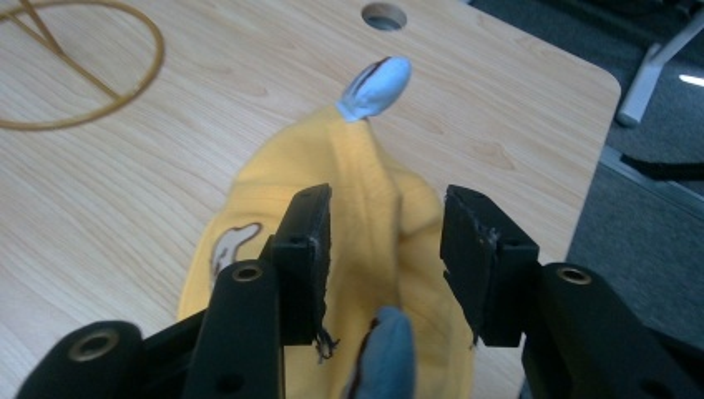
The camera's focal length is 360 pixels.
the pale blue ear seen at x=374, y=88, width
[m]
0.018 meters
How long is the pale blue ear seen at x=374, y=88 physically (m)?
0.036 meters
